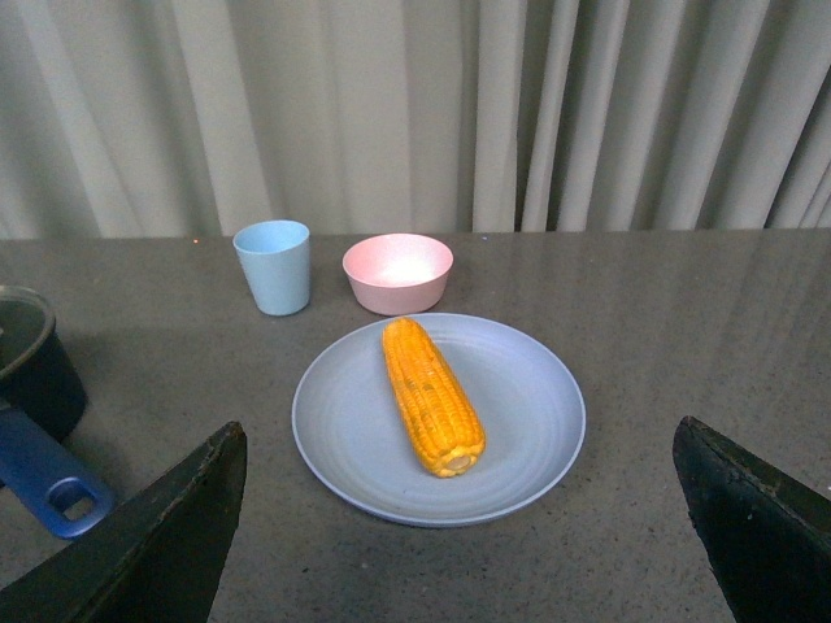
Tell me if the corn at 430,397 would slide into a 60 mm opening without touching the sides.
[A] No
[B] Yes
B
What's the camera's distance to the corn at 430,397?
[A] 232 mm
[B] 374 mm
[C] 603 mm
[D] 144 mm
B
